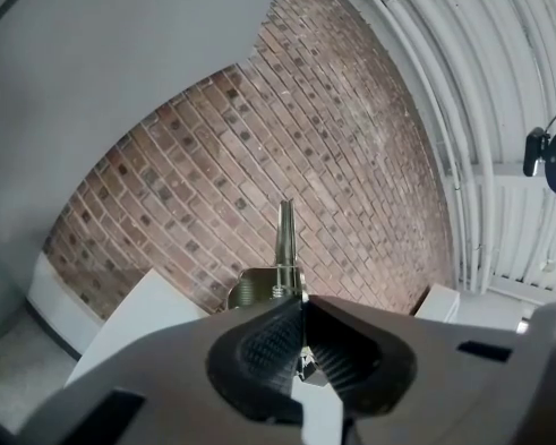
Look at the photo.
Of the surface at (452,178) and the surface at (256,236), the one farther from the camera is the surface at (452,178).
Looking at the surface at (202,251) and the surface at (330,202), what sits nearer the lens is the surface at (202,251).
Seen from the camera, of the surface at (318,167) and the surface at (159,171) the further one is the surface at (318,167).
